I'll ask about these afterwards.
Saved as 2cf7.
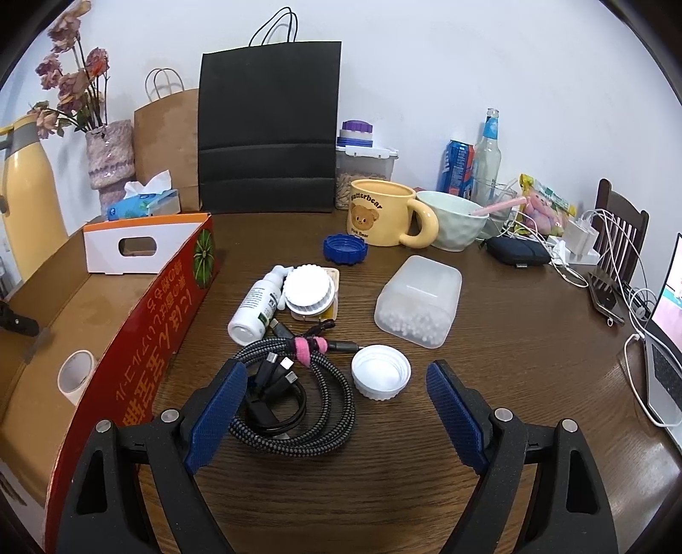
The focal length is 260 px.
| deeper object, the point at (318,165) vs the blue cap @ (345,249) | the point at (318,165) |
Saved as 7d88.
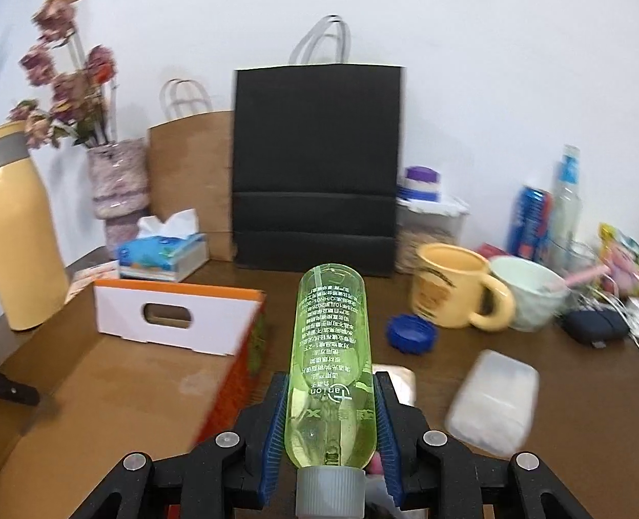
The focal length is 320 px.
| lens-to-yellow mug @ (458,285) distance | 13.2 in |
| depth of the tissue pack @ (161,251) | 17.5 in |
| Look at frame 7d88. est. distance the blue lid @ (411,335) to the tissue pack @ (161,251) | 14.8 in |
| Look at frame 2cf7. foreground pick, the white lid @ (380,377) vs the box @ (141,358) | the box |
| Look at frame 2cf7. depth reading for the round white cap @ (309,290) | 7.8 in |
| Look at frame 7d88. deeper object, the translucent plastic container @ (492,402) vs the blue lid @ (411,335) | the blue lid |
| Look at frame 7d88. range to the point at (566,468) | 6.1 in |
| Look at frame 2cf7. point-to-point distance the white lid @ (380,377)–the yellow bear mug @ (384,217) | 8.9 in |
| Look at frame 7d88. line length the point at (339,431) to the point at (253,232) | 16.9 in |
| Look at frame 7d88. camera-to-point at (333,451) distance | 3.2 in |
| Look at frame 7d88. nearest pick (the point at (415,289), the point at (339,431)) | the point at (339,431) |
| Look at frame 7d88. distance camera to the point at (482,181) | 20.3 in |
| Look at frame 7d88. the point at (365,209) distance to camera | 17.9 in |
